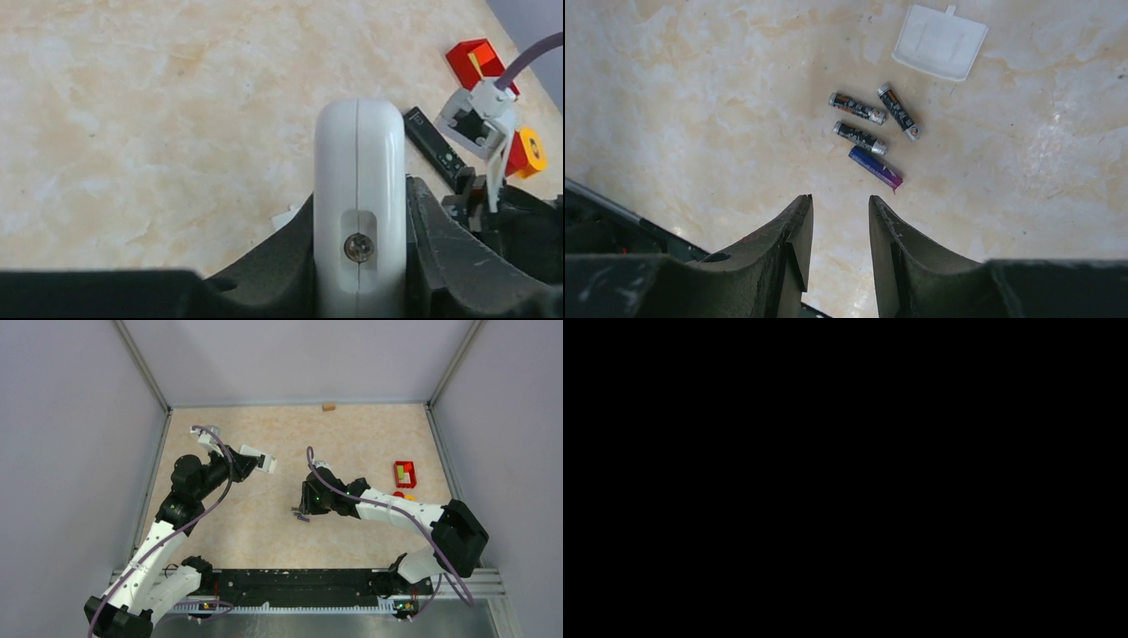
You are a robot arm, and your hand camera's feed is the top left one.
From point 482,281 to the remote seen at 434,147 it is 0.512 metres.
In this image, the depth of the remote seen at 434,147 is roughly 0.566 metres.
The real-world distance between point 527,138 and point 331,119 is approximately 0.602 metres.
Point 287,247 is at a depth of 0.100 metres.
The range from the camera to point 482,281 is 0.076 metres.
From the lens, point 177,132 is about 0.464 metres away.
